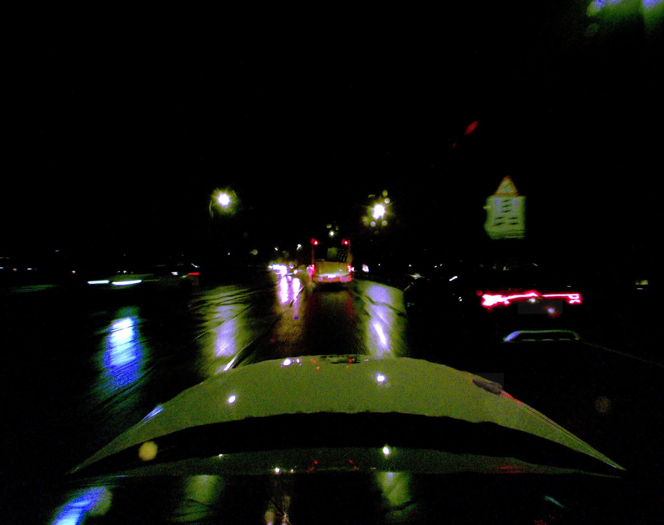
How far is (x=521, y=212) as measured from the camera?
909cm

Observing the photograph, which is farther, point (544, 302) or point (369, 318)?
point (369, 318)

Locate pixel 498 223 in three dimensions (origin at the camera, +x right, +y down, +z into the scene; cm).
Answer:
(601, -137, 922)

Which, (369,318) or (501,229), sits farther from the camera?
(501,229)

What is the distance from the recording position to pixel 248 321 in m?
6.76

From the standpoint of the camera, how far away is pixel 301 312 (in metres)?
7.80

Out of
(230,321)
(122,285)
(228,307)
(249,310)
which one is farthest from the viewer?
(122,285)

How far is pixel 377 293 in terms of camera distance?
12776mm

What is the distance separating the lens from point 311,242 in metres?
15.1

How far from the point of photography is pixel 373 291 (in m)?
13.4

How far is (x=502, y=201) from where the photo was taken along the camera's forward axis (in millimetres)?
9221

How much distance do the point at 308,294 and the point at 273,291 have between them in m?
2.53

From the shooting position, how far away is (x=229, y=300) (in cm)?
1070

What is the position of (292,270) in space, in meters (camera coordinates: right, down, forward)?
(-5.37, 1.16, 30.29)

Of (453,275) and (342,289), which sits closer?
(453,275)

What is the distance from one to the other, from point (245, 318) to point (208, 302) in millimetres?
3773

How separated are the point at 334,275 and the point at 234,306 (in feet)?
23.5

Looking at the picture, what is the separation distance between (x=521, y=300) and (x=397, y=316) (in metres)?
4.01

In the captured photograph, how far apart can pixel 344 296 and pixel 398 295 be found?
4080 millimetres

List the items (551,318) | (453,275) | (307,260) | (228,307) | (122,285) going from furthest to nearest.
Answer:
(307,260), (122,285), (228,307), (453,275), (551,318)

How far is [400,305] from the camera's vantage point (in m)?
8.99

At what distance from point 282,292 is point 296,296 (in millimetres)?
2340

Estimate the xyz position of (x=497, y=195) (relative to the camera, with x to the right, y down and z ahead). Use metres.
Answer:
(6.00, -2.39, 9.25)
